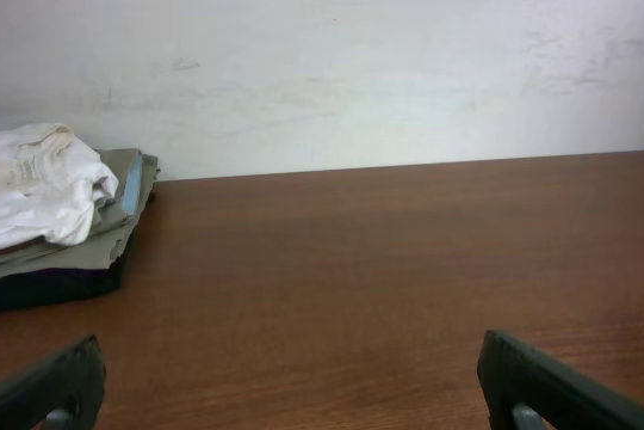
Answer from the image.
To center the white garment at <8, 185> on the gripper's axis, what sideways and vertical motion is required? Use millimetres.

Left 292 millimetres and down 72 millimetres.

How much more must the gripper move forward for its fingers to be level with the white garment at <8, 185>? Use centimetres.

29.3 centimetres.

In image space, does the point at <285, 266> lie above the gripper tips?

Yes.

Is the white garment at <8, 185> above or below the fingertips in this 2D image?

Above.

